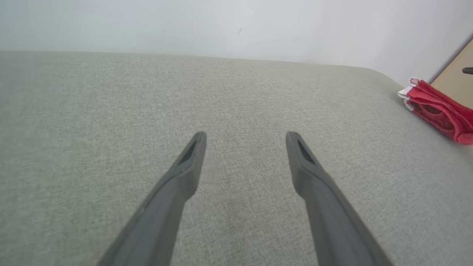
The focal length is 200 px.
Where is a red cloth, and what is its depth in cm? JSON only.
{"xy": [455, 119], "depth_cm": 30.7}
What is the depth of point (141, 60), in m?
0.263
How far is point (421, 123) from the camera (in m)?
0.331
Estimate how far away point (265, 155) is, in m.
0.177
